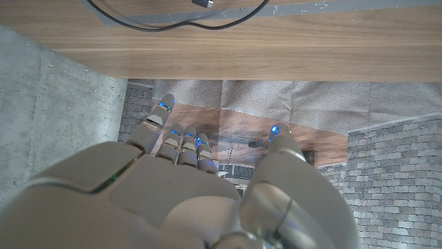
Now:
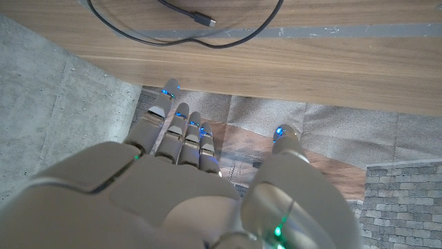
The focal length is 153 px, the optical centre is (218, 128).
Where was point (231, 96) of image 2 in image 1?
[221, 81]
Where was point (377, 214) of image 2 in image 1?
[358, 172]
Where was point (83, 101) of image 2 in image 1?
[67, 100]
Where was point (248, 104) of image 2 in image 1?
[239, 87]
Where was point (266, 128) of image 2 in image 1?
[259, 109]
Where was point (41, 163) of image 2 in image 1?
[31, 170]
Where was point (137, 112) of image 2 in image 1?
[126, 107]
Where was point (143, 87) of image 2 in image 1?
[129, 80]
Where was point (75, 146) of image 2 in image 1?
[64, 149]
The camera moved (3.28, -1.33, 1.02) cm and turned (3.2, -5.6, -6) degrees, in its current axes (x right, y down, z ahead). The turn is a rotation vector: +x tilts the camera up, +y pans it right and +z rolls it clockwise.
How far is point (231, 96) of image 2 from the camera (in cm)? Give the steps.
In image 1: (221, 81)
Lens distortion: small
With the camera's turn undone = (221, 81) rotated by (-3.2, 5.6, 6) degrees = (240, 91)
Disparity in x = 240 - 231 = 9 px, too small to triangulate
Depth ≈ 48.6 cm
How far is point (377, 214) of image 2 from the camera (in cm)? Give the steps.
In image 1: (358, 172)
Lens distortion: small, but non-square pixels can throw off triangulation
Depth ≈ 38.8 cm
